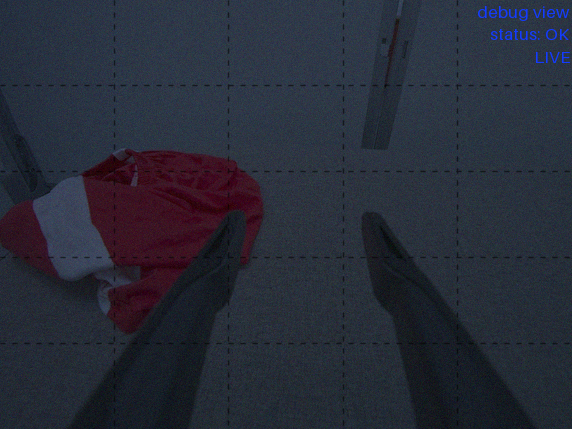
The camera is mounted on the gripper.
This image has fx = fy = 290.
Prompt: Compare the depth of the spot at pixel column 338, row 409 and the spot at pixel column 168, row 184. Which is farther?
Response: The spot at pixel column 168, row 184.

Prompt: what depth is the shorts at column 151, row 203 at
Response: 256 mm.

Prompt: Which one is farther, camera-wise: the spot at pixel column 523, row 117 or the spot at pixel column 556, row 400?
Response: The spot at pixel column 523, row 117.

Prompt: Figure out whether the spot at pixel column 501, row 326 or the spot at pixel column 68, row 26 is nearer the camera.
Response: The spot at pixel column 501, row 326.

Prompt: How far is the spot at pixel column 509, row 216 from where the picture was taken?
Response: 293 mm.

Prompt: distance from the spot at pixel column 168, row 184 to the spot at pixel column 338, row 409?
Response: 230 mm.

